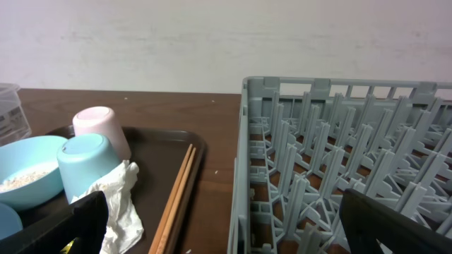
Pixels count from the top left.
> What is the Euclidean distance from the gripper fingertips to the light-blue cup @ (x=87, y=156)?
approx. 21.4 centimeters
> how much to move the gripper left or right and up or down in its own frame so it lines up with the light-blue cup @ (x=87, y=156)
left 15.0 centimeters, then down 6.2 centimeters
